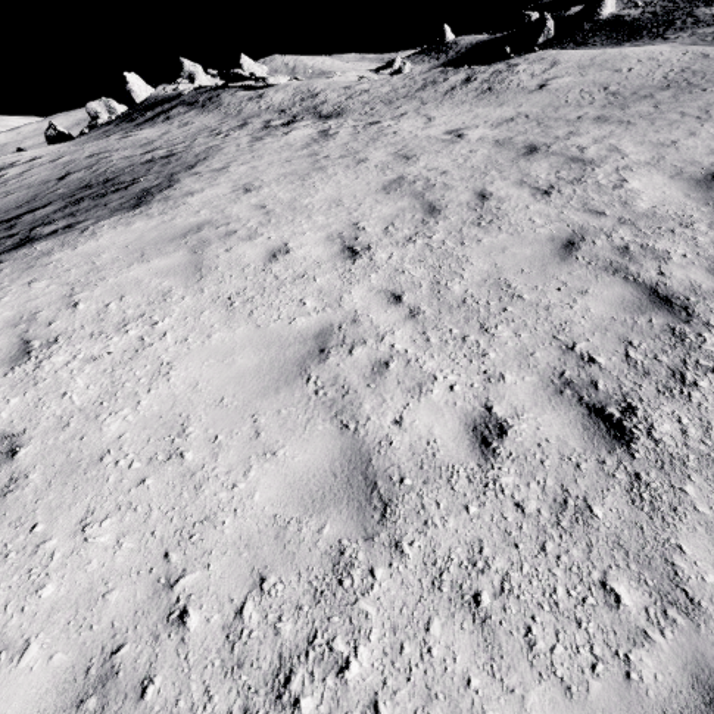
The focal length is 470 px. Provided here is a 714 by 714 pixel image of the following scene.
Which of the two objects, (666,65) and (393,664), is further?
(666,65)

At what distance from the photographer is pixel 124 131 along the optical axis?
2640cm

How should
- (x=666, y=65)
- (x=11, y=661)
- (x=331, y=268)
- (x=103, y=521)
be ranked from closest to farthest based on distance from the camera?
(x=11, y=661)
(x=103, y=521)
(x=331, y=268)
(x=666, y=65)

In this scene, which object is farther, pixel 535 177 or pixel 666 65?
pixel 666 65

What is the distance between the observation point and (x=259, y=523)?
3566mm

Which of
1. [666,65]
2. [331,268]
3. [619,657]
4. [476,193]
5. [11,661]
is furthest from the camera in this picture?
[666,65]

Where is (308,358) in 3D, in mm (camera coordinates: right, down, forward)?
(-497, 3, 4930)

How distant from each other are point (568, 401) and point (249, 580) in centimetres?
305

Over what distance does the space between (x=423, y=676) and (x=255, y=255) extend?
5.52 metres

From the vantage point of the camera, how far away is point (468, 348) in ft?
16.4

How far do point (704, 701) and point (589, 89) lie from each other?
774 inches

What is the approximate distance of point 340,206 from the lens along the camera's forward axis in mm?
8457

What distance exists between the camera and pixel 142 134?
22.7 m

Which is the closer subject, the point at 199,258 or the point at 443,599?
the point at 443,599

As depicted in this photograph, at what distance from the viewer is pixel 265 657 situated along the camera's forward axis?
291 cm

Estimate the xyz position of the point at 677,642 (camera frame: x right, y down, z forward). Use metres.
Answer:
(1.87, 1.65, 2.74)

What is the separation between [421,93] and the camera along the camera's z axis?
22.3 metres

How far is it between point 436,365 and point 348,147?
1048 centimetres

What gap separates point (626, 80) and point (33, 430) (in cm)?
2126

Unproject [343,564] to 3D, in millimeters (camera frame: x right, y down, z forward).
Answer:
(-83, 1398, 3278)

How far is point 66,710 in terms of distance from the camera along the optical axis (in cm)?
282

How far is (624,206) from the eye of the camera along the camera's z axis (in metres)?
7.51

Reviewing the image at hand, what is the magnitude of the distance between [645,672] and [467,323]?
137 inches
